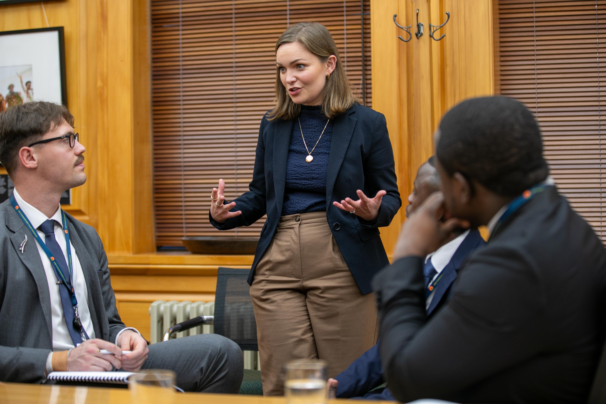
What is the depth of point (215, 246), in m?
4.567
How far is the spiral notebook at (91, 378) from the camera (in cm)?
329.5
